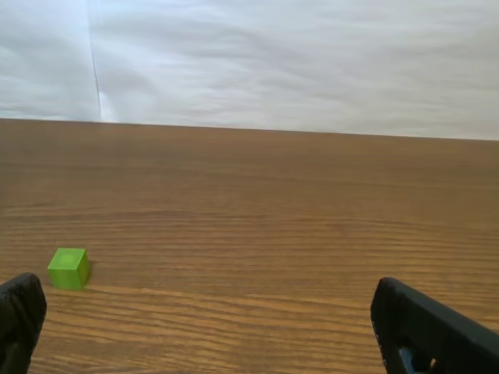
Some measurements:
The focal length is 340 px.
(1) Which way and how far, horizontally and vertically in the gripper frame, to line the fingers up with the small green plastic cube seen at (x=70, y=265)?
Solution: 124 millimeters to the left, 127 millimeters down
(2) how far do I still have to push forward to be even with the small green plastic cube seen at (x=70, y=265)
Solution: 157 millimeters
